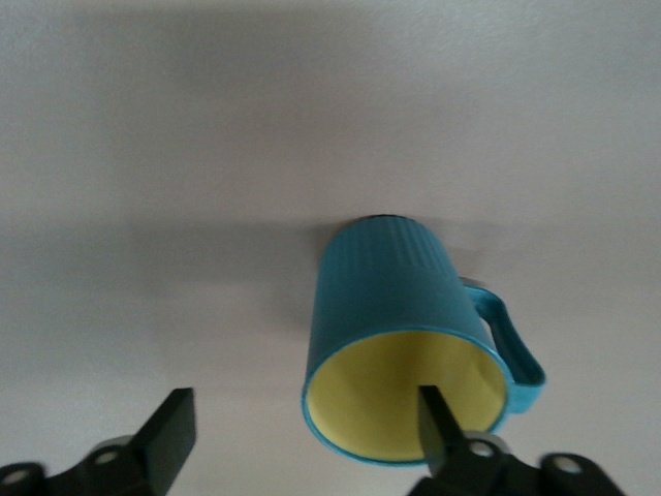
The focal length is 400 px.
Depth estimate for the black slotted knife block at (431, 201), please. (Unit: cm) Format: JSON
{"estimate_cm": null}

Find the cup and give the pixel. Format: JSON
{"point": [406, 341]}

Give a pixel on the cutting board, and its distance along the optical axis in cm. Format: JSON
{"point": null, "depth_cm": null}

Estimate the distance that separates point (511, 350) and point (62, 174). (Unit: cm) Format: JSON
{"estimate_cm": 24.3}

